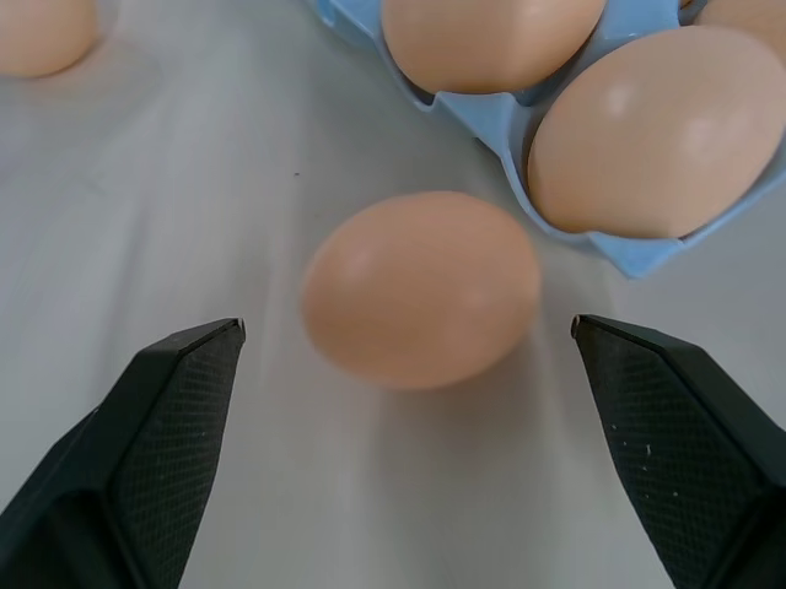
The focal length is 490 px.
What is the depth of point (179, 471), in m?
0.07
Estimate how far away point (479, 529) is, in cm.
9.9
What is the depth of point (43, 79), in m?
0.20
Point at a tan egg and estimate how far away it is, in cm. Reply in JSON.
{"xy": [421, 288], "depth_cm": 9.2}
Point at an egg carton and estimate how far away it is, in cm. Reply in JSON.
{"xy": [504, 119], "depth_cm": 10.5}
